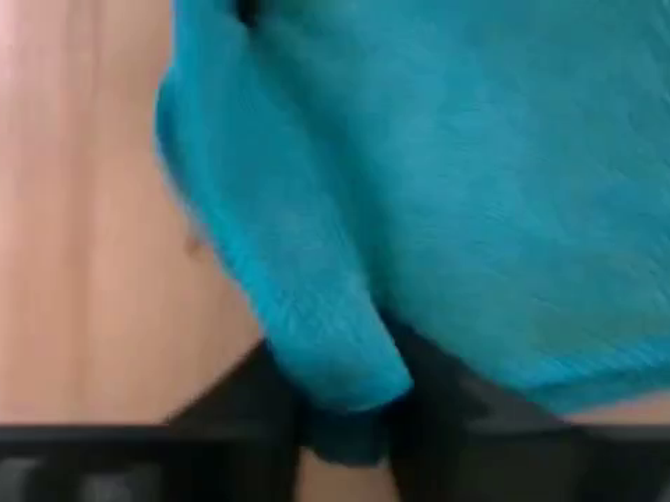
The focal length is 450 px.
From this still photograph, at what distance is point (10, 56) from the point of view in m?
0.129

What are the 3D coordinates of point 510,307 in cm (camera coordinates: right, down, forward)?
(3.8, 1.2, 10.1)

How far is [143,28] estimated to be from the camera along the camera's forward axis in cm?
12.9

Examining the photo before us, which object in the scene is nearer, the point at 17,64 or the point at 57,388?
the point at 57,388

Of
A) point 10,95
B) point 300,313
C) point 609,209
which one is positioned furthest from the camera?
point 10,95

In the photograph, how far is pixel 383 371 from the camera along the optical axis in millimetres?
80

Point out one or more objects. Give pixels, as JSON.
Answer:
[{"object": "turquoise towel", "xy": [338, 366]}]

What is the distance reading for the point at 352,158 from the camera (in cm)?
11.1

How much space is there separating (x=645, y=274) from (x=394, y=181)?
0.057 metres

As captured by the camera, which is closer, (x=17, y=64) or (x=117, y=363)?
(x=117, y=363)

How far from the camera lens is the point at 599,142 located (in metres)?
0.109

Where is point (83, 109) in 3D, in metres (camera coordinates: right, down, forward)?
(-0.071, -0.040, 0.124)

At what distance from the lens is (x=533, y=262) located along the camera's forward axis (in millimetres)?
104

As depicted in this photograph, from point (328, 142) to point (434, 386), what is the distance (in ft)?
0.214

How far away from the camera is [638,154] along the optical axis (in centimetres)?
10.8

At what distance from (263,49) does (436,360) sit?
0.090m

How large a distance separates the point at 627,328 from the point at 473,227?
0.037 metres

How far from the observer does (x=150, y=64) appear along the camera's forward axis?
0.126 meters
